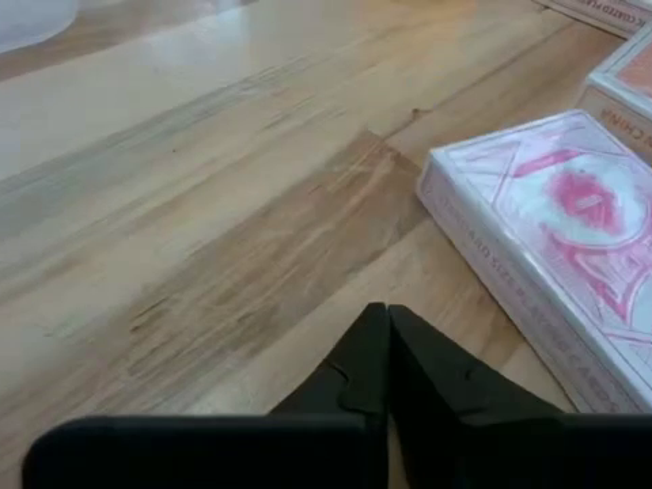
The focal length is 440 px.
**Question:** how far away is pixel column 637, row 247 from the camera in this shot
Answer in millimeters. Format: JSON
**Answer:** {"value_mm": 110}

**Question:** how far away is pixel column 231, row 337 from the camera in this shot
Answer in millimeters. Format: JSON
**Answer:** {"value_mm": 109}

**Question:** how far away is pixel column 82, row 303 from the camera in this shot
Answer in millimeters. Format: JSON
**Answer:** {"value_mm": 111}

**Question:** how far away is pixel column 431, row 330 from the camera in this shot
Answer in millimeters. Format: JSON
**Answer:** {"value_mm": 86}

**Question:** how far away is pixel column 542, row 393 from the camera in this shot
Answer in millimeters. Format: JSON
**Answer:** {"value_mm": 107}

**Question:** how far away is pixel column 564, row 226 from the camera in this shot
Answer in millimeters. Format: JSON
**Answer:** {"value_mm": 112}

